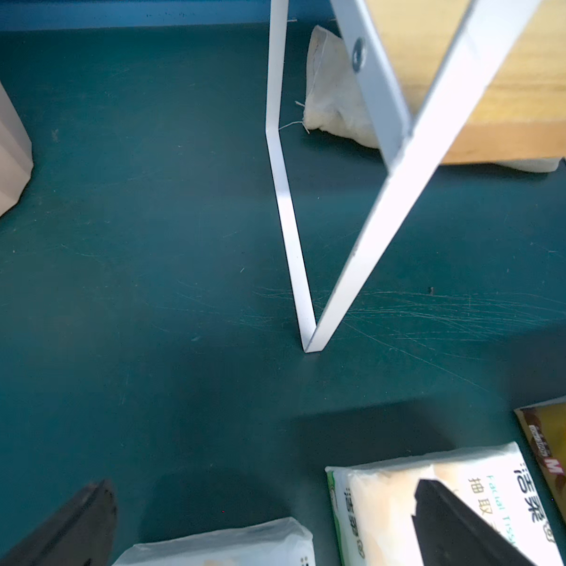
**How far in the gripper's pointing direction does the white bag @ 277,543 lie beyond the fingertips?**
1.7 centimetres.

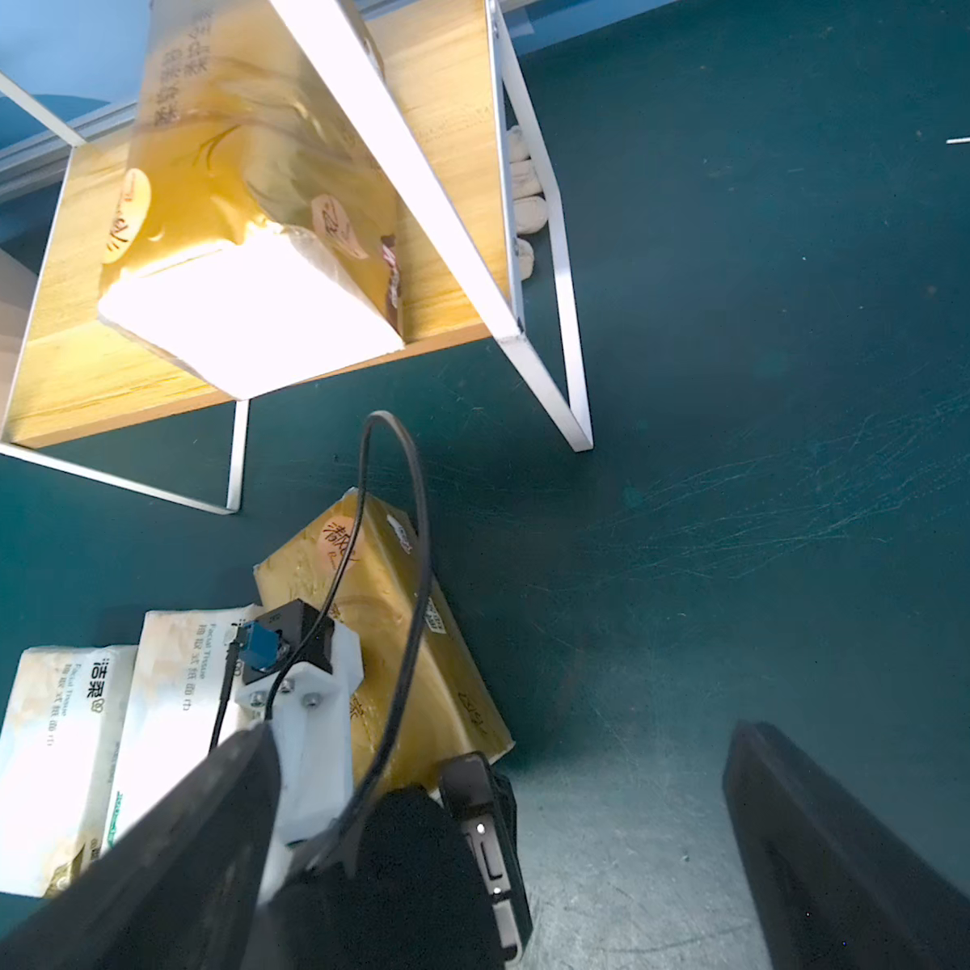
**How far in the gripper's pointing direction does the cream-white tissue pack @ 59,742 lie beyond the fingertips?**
18.1 centimetres.

